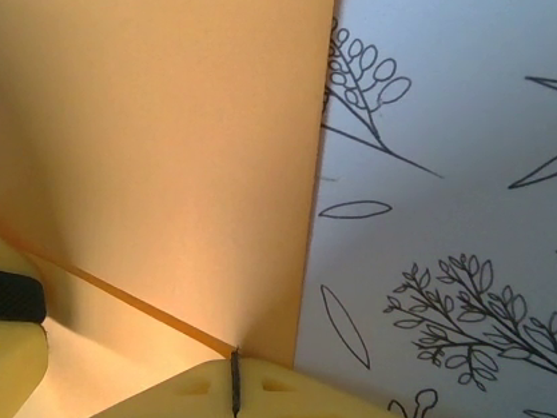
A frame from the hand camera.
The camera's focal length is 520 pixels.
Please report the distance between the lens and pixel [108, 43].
9.4 cm.
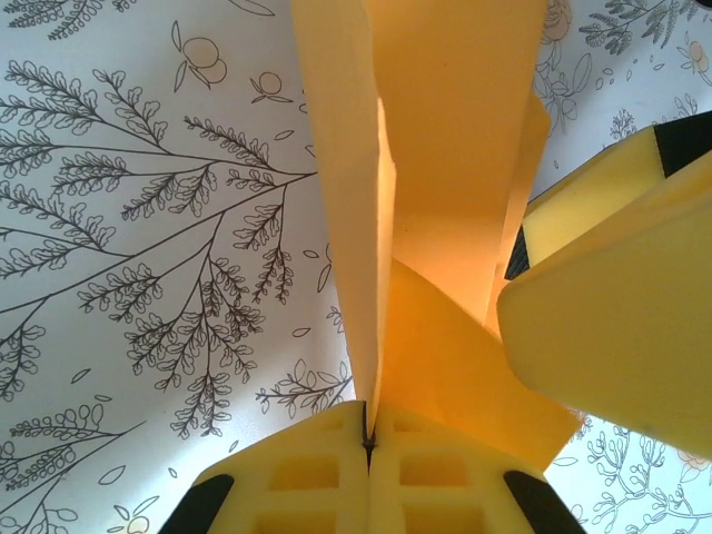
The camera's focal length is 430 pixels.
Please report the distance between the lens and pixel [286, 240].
13.1 cm.
